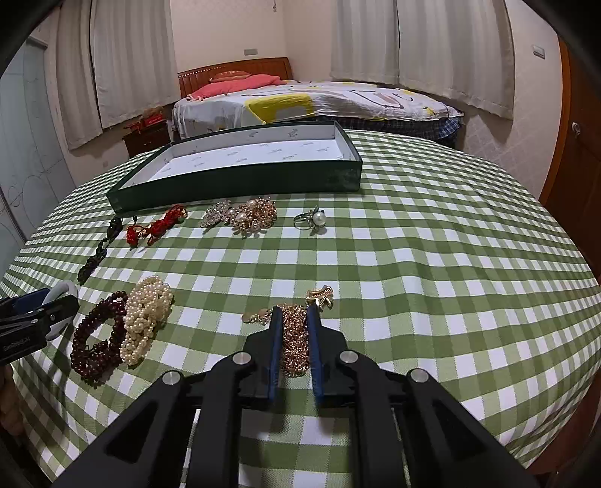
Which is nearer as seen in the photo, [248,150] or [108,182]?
[248,150]

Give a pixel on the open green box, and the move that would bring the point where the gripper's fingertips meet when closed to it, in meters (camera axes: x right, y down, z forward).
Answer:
(240, 180), offset (-0.054, -0.115, 0.094)

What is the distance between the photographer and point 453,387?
0.279ft

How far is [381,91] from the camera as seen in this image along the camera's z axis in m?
1.016

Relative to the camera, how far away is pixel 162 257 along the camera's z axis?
0.179 meters

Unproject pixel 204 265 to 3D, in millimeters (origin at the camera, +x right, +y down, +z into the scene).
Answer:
(-68, 6, 168)

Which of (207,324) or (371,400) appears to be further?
(207,324)

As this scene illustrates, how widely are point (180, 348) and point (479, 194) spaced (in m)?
0.365

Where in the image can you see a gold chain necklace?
[294,338]

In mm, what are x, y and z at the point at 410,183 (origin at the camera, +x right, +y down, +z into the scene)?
(142, -89, 243)

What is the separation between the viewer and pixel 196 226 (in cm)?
20.6

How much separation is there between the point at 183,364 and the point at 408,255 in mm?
166

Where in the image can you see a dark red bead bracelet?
[94,338]

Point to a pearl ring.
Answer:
(312, 219)

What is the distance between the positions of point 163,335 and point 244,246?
3.62 inches

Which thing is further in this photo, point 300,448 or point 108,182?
point 108,182

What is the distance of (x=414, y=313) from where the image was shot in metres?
0.120

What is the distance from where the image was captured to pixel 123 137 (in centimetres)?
149.1

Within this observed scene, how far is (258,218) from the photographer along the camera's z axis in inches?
7.57

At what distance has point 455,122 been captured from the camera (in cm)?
93.3

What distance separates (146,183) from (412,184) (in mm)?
317
